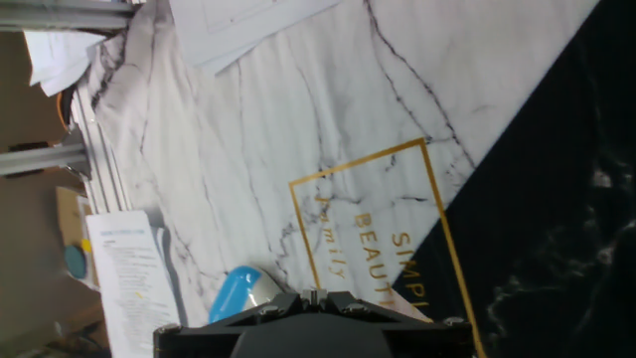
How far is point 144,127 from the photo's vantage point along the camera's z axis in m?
0.650

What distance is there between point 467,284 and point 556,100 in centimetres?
17.5

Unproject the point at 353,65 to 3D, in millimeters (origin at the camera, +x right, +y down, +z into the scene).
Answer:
(31, -105, 431)

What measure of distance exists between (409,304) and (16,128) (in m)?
2.007

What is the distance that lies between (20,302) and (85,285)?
0.265 metres

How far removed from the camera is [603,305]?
34.5 centimetres

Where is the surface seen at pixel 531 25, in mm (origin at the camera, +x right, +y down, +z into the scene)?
(156, -111, 336)

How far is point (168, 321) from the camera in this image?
711 millimetres

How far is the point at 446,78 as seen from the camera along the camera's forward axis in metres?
0.381

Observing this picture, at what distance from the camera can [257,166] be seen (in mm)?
533

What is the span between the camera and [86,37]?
26.08 inches

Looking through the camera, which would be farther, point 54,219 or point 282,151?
point 54,219

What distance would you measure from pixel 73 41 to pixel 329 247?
53.1cm

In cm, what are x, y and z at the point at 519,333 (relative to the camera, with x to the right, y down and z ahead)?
(17.0, 13.6, 38.8)

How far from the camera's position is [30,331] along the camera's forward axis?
186.1cm

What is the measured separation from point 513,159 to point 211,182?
37.6cm

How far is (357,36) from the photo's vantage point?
16.63 inches

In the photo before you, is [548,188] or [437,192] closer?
[548,188]

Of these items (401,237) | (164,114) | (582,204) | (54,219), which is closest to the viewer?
(582,204)

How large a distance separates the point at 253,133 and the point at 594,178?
1.130ft

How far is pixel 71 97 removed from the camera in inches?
29.58

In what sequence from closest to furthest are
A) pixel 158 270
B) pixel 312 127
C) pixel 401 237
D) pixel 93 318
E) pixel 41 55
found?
1. pixel 401 237
2. pixel 312 127
3. pixel 158 270
4. pixel 41 55
5. pixel 93 318

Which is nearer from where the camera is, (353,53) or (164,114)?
(353,53)
